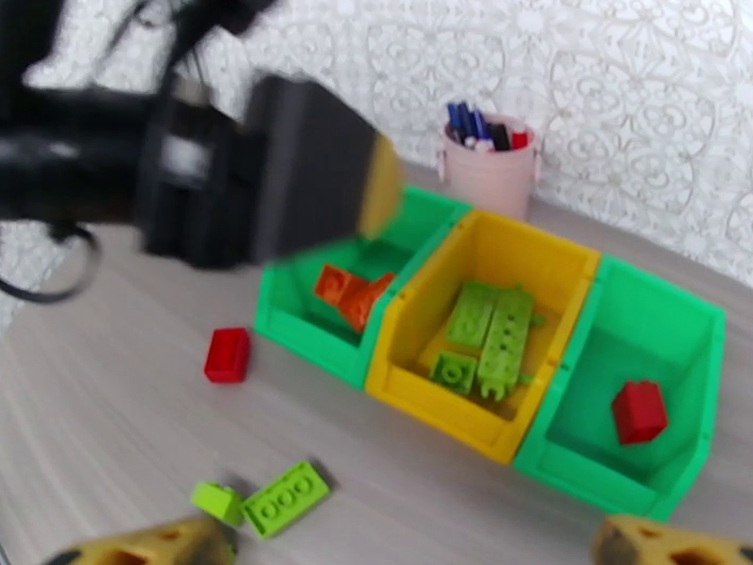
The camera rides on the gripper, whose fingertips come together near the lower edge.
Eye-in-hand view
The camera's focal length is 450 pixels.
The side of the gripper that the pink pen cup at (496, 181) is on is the right.
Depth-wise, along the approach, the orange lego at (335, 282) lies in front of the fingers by three hundred twenty-two millimetres.
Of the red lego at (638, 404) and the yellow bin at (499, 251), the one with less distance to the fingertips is the red lego.
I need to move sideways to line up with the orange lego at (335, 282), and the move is seventy-three millimetres left.
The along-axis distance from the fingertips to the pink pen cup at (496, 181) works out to three hundred fifty-five millimetres.
